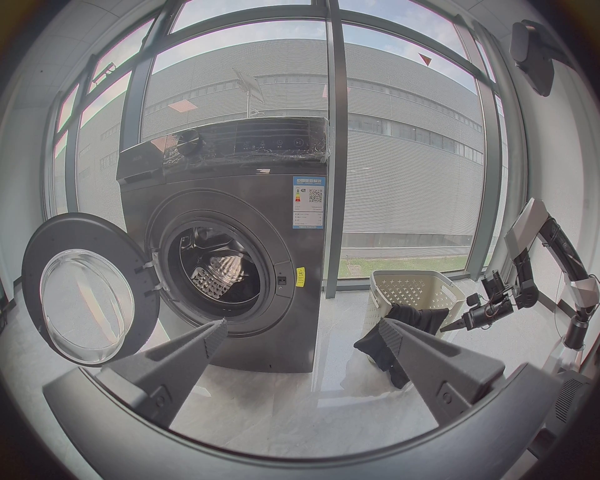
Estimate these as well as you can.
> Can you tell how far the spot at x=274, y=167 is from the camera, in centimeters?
30.8 centimeters.
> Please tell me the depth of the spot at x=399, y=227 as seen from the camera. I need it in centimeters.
102.5 centimeters.
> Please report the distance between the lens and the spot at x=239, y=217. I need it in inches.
13.8 inches.
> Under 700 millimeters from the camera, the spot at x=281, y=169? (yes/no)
Yes.
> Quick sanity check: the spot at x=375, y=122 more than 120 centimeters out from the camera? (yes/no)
No.
